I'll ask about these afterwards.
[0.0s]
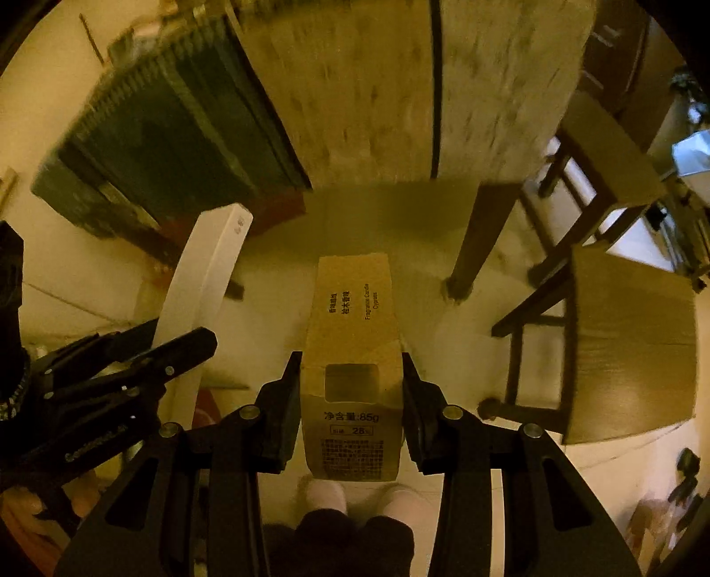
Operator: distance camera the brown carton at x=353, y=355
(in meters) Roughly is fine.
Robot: ~0.11 metres.
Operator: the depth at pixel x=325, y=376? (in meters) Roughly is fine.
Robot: ~0.10 metres.
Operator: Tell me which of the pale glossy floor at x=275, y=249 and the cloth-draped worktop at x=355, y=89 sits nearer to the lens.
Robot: The cloth-draped worktop.
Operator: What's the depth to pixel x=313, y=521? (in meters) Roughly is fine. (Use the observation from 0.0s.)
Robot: ~0.43 metres.
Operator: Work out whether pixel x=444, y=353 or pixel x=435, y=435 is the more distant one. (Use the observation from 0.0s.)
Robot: Pixel x=444, y=353.
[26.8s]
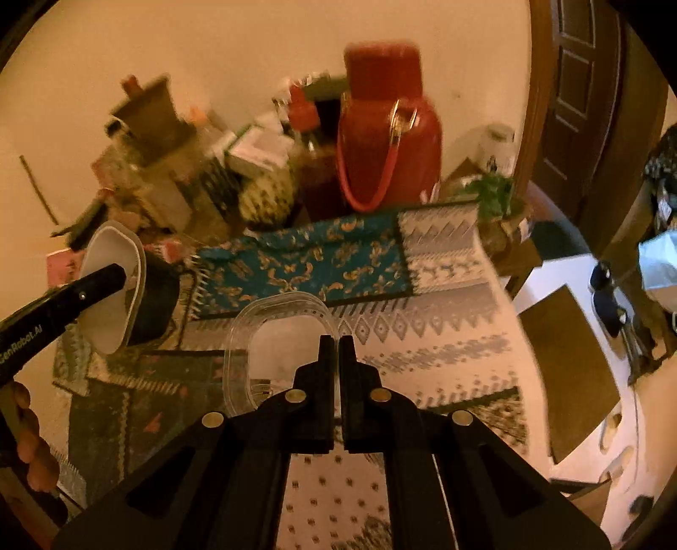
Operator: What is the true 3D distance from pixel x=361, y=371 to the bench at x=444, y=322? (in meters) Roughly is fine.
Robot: ~0.15 metres.
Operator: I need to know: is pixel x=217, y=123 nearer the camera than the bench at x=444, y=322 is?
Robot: No.
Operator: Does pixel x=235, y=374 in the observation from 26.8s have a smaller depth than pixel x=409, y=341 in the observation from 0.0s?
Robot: Yes.
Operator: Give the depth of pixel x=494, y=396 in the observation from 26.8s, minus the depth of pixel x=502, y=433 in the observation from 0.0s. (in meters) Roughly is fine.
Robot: 0.10 metres.
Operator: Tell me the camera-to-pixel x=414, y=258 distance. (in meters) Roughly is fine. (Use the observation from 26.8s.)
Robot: ~0.26 metres.
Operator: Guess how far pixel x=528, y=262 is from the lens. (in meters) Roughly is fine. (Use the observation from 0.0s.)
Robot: ~0.67 metres.
